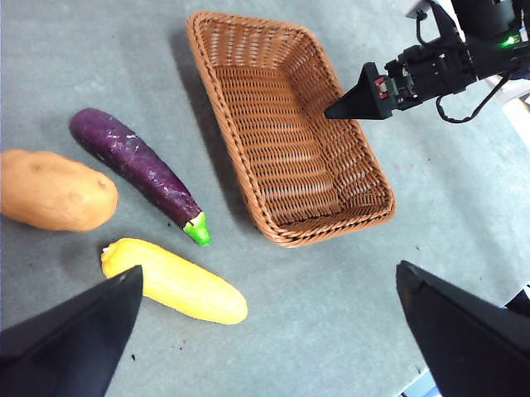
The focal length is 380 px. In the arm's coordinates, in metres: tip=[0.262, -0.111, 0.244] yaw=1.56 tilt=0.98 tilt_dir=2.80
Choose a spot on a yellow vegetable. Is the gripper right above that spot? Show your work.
Yellow vegetable: pixel (176, 283)
Where the gripper would land: (149, 364)
Offset right in the image: about 0.005 m
Offset up in the image: about 0.056 m
Image right, in the arm's axes = (cos(yaw), sin(yaw)) = (cos(1.56), sin(1.56)) = (0.011, 1.000)
Image up, in the arm's axes = (-sin(yaw), cos(yaw)) = (-1.000, 0.011)
Move = offset right * image right + offset up * image up = 0.005 * (0.011, 1.000) + 0.056 * (-1.000, 0.011) = (-0.056, 0.006) m
Goal = tip + move = (0.262, -0.111) + (-0.056, 0.006) = (0.206, -0.105) m
Length of the move = sqrt((-0.056)^2 + 0.006^2) = 0.056 m
Lined up (within 0.02 m)? 0.056 >= 0.02, so no
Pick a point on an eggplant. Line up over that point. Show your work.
Eggplant: pixel (137, 171)
Where the gripper would land: (149, 364)
Offset right in the image: about -0.043 m
Offset up in the image: about 0.157 m
Image right, in the arm's axes = (cos(yaw), sin(yaw)) = (cos(1.56), sin(1.56)) = (0.011, 1.000)
Image up, in the arm's axes = (-sin(yaw), cos(yaw)) = (-1.000, 0.011)
Move = offset right * image right + offset up * image up = -0.043 * (0.011, 1.000) + 0.157 * (-1.000, 0.011) = (-0.157, -0.041) m
Goal = tip + move = (0.262, -0.111) + (-0.157, -0.041) = (0.105, -0.152) m
Length of the move = sqrt((-0.157)^2 + (-0.041)^2) = 0.162 m
Lined up already (within 0.02 m)? 0.162 >= 0.02, so no
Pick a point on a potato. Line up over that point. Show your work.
Potato: pixel (55, 190)
Where the gripper would land: (149, 364)
Offset right in the image: about -0.097 m
Offset up in the image: about 0.109 m
Image right, in the arm's axes = (cos(yaw), sin(yaw)) = (cos(1.56), sin(1.56)) = (0.011, 1.000)
Image up, in the arm's axes = (-sin(yaw), cos(yaw)) = (-1.000, 0.011)
Move = offset right * image right + offset up * image up = -0.097 * (0.011, 1.000) + 0.109 * (-1.000, 0.011) = (-0.110, -0.096) m
Goal = tip + move = (0.262, -0.111) + (-0.110, -0.096) = (0.152, -0.207) m
Length of the move = sqrt((-0.110)^2 + (-0.096)^2) = 0.146 m
Lined up already (within 0.02 m)? 0.146 >= 0.02, so no
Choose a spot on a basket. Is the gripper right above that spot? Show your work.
Basket: pixel (290, 124)
Where the gripper would land: (149, 364)
Offset right in the image: about 0.137 m
Offset up in the image: about 0.307 m
Image right, in the arm's axes = (cos(yaw), sin(yaw)) = (cos(1.56), sin(1.56)) = (0.011, 1.000)
Image up, in the arm's axes = (-sin(yaw), cos(yaw)) = (-1.000, 0.011)
Move = offset right * image right + offset up * image up = 0.137 * (0.011, 1.000) + 0.307 * (-1.000, 0.011) = (-0.305, 0.140) m
Goal = tip + move = (0.262, -0.111) + (-0.305, 0.140) = (-0.043, 0.029) m
Length of the move = sqrt((-0.305)^2 + 0.140^2) = 0.336 m
Lined up (within 0.02 m)? 0.336 >= 0.02, so no
